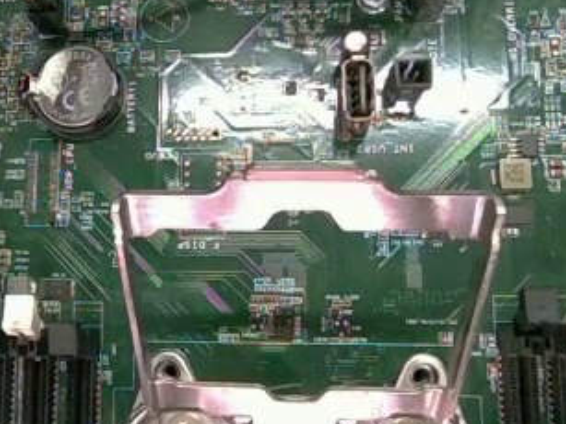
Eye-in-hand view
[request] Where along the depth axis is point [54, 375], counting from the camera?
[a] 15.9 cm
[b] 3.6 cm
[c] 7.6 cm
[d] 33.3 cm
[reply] a
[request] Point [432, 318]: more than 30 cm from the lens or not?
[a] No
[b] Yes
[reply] a
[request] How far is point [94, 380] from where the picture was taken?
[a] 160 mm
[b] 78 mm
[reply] a
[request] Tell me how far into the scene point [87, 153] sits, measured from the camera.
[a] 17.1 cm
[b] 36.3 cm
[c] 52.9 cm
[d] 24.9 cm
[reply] a
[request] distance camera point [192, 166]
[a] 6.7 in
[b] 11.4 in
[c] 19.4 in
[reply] a
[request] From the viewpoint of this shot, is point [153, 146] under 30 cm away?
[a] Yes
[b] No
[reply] a
